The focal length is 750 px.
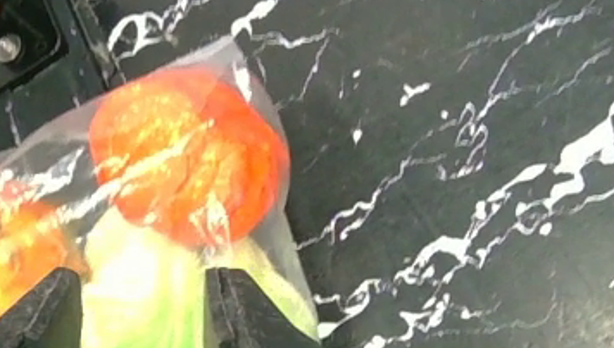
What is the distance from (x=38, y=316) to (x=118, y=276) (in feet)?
0.57

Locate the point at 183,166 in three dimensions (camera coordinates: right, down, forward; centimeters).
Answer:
(-4.6, -0.3, 27.5)

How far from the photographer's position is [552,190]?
1.164 feet

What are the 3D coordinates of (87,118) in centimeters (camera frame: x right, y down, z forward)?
(-8.6, -2.2, 28.5)

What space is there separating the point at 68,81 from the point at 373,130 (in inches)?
7.60

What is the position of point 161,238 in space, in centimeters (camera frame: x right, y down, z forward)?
(-5.6, 2.5, 28.1)

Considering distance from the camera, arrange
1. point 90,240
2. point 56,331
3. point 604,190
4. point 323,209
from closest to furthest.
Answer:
point 56,331 → point 90,240 → point 604,190 → point 323,209

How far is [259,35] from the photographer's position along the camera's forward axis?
1.381ft

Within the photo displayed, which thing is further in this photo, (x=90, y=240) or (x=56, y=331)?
(x=90, y=240)

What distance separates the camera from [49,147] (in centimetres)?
28.2

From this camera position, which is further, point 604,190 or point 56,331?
point 604,190

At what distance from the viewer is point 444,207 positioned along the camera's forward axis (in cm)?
36.4

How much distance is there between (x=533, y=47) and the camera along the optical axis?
38.0cm

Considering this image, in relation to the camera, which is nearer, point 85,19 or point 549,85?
point 549,85

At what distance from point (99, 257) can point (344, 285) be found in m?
0.13

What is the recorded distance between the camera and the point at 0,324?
0.344ft

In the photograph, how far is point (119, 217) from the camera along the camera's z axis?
27.9cm

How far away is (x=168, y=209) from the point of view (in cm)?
27.7

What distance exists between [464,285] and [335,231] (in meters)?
0.07

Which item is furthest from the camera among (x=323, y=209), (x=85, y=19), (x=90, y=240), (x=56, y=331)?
(x=85, y=19)

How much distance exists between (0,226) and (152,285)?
6.1 cm

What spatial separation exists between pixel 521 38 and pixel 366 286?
14.1cm

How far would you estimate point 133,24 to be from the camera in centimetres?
44.6
